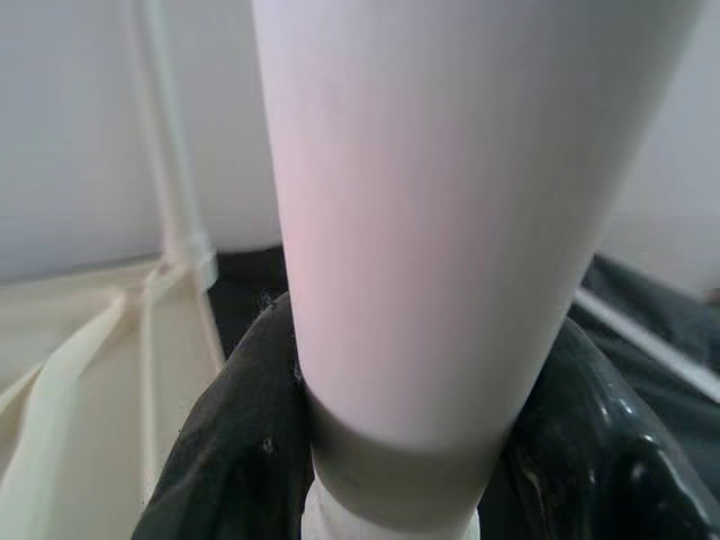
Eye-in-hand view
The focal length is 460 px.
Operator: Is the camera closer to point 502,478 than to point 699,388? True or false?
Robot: True
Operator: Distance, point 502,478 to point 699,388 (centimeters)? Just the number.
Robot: 49.6
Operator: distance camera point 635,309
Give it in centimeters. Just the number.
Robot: 55.1
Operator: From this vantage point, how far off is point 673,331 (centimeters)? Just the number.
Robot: 50.6
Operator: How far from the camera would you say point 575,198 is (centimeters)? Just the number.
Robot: 5.4
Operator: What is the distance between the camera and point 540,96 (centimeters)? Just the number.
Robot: 4.6
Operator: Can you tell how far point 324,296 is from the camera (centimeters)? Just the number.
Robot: 5.5
